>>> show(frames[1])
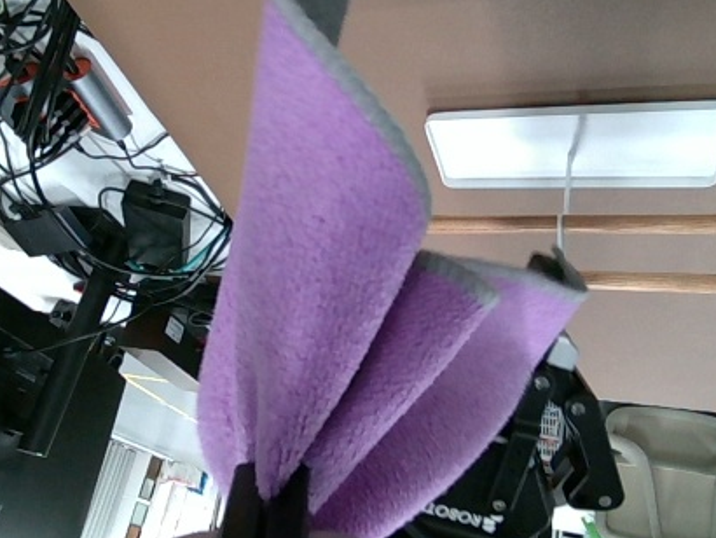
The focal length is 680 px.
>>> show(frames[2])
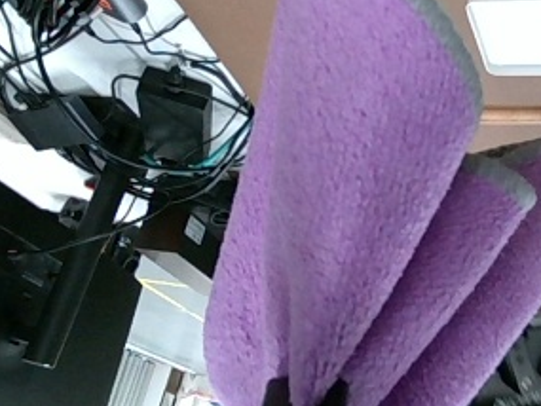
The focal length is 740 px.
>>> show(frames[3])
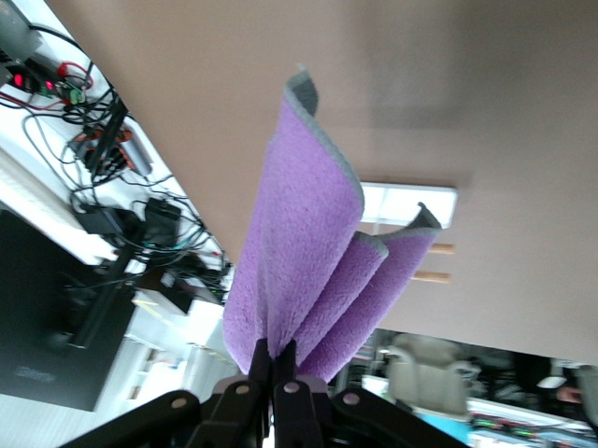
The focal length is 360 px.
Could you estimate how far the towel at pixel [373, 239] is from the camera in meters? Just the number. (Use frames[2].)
0.15
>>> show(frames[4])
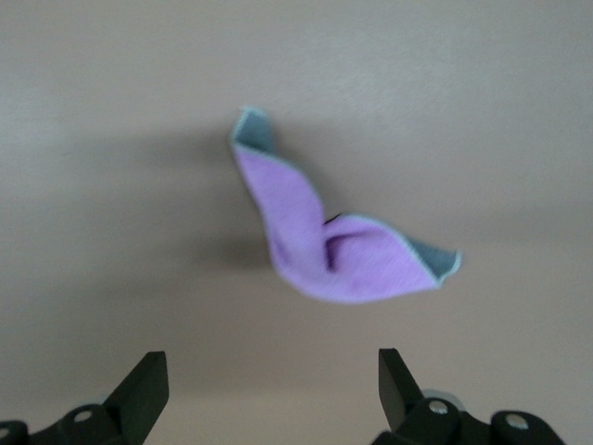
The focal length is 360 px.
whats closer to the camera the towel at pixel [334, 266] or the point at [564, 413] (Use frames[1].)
towel at pixel [334, 266]
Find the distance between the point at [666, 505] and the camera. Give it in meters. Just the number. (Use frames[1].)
1.93
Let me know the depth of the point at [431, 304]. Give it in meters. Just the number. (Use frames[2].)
0.16
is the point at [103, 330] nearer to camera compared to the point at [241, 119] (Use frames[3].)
no
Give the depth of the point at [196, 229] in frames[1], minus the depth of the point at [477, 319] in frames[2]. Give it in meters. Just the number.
0.73
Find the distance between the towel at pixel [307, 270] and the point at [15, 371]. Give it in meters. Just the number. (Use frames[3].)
0.94
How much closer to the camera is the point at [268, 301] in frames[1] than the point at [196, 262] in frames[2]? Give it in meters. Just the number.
1.02
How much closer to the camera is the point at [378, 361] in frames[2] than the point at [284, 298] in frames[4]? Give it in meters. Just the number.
0.20
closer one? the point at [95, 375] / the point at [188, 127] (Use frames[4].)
point at [188, 127]
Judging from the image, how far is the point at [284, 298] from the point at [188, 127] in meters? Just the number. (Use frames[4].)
0.18
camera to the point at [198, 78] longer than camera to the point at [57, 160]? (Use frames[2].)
no
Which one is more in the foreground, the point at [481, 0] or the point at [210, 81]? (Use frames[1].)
point at [481, 0]
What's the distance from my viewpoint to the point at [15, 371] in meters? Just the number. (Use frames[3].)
0.78
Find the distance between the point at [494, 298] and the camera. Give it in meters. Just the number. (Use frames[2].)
0.18
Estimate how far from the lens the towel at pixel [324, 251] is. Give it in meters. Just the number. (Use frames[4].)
0.33
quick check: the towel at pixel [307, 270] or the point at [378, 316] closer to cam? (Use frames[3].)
towel at pixel [307, 270]
